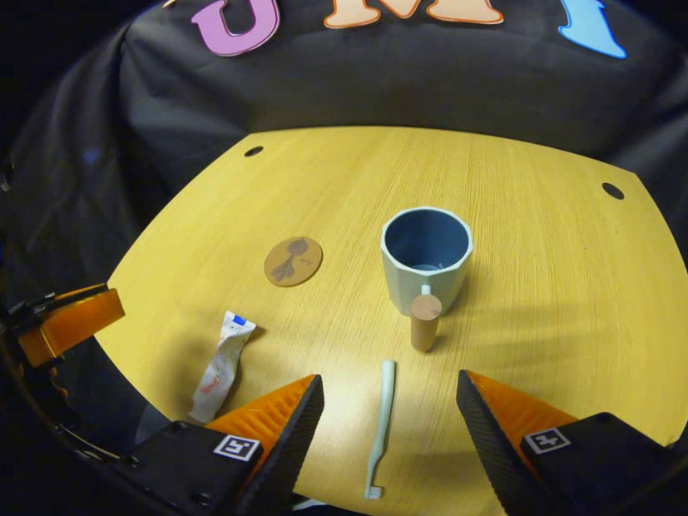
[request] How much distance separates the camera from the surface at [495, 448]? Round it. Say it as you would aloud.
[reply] six centimetres
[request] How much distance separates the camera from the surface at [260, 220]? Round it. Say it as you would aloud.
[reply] forty-one centimetres
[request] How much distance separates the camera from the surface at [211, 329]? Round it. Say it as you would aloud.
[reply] twenty-nine centimetres
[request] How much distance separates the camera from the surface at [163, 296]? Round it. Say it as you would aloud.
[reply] thirty-five centimetres
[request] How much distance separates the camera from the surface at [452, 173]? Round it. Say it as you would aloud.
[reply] thirty-nine centimetres
